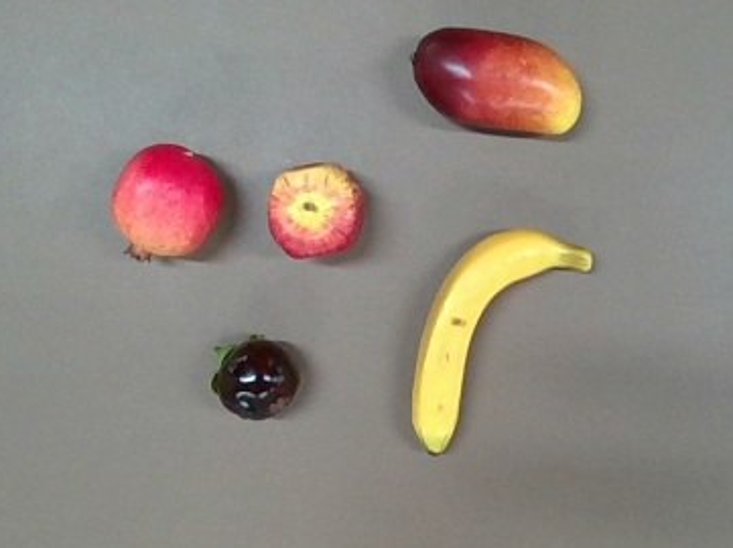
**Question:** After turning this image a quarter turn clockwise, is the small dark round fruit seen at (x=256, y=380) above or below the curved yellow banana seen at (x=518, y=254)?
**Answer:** above

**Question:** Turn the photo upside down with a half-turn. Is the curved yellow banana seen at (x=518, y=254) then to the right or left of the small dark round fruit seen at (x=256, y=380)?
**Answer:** left

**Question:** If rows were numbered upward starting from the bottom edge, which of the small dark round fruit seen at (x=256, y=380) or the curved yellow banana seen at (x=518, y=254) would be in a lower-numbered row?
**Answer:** the small dark round fruit

